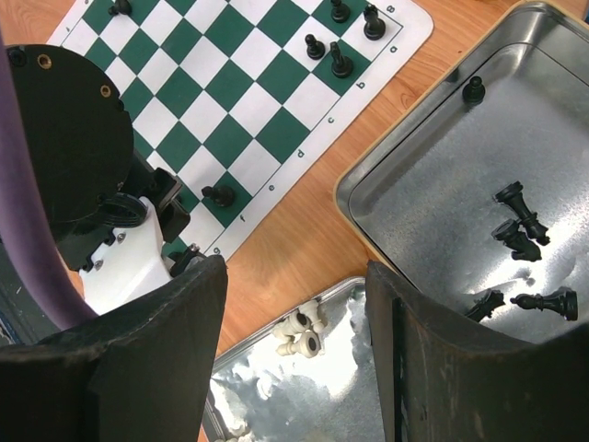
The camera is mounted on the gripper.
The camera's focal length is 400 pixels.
Let me know the depth of the point at x=585, y=103. [cm] Answer in JSON. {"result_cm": 26.3}
What's the distance from my viewpoint to the point at x=283, y=397 (cm)? Answer in JSON. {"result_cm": 31.3}
How far is the point at x=438, y=118 from where the picture was taken (cm)? Answer in JSON. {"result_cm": 29.0}
Estimate the distance between the camera and the point at x=448, y=124. [cm] Answer in JSON. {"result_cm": 29.2}
how far the point at x=527, y=215 from the point at x=509, y=203
[cm] Answer in JSON. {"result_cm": 1.4}
Find the depth of the point at x=460, y=89. [cm] Answer in JSON. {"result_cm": 28.3}
Need depth of the point at x=527, y=215 from the camera. [cm] Answer in JSON. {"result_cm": 25.8}
